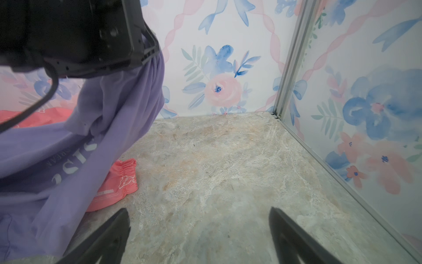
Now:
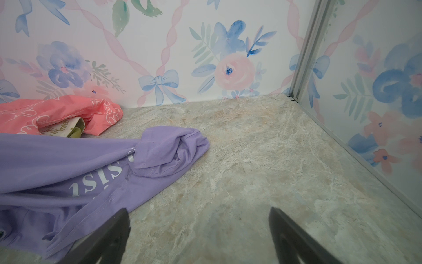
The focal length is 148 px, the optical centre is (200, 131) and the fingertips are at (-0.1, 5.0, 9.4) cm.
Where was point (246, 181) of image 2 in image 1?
[234, 198]
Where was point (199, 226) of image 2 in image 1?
[189, 246]
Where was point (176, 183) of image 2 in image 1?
[166, 201]
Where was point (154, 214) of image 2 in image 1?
[143, 234]
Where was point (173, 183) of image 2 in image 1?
[163, 201]
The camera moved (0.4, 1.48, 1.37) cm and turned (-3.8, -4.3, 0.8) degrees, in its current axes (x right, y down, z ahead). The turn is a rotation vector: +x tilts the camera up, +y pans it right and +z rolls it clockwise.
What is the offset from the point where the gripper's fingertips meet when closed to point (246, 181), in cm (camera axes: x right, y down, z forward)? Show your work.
Same point in image 1: (234, 198)
Lens distortion: small
With the camera's turn undone = (234, 198) rotated by (3.8, 4.3, -0.8) degrees = (246, 187)
Disparity in y = 187 - 181 = 6 px, too small to triangulate
Depth by eye ≈ 28.8 cm
Right of the camera ≈ 8.9 cm
Down from the camera ≈ 9.2 cm
Offset = (right, down, depth) - fingertips = (8.9, 9.2, 28.8) - (-0.1, 5.0, 9.4) = (9.0, 4.2, 19.4) cm
Between the fingers? no
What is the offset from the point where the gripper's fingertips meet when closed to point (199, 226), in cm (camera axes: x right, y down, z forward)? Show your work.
Same point in image 1: (189, 246)
Lens distortion: small
With the camera's turn undone = (189, 246) rotated by (3.8, 4.3, -0.8) degrees = (202, 231)
Disparity in y = 231 - 226 = 5 px, too small to triangulate
Depth by eye ≈ 23.5 cm
Right of the camera ≈ -0.1 cm
Down from the camera ≈ 14.2 cm
Offset = (right, down, depth) - fingertips = (-0.1, 14.2, 23.5) - (-0.1, 5.0, 9.4) = (0.0, 9.2, 14.1) cm
Between the fingers? no
